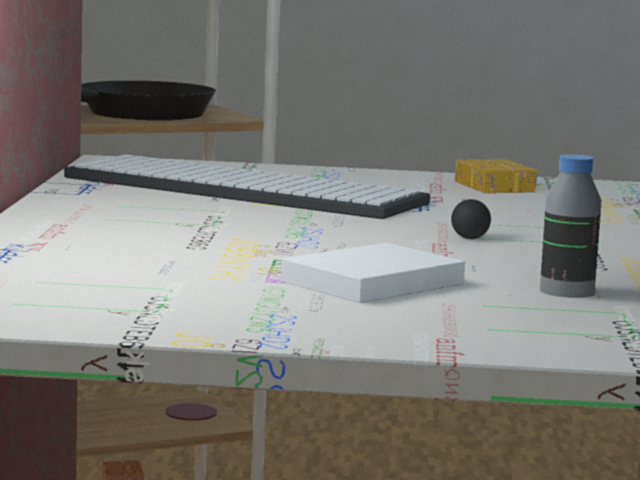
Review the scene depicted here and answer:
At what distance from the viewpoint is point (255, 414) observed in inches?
116.19

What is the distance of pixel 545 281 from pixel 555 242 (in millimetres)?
39

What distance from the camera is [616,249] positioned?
1.738m

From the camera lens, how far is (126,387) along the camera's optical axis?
421.6 cm

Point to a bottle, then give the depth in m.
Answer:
(571, 231), 1.494 m

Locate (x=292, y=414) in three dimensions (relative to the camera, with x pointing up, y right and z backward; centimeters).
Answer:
(-42.5, -6.7, -404.8)

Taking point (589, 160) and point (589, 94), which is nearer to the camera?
point (589, 160)

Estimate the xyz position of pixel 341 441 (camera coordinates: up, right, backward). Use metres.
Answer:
(-0.468, 0.050, -3.856)

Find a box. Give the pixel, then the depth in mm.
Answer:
[495,176], 2058 mm

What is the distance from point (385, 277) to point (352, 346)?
6.80 inches

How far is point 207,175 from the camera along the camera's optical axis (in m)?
2.003

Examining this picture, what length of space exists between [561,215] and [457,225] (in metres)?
0.261

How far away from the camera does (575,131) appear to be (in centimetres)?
522.5

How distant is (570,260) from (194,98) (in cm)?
141.9

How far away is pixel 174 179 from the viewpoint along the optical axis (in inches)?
77.95

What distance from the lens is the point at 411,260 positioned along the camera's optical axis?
1531mm

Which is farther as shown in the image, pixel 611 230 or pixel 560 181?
pixel 611 230

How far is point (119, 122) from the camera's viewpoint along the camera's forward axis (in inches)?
109.01
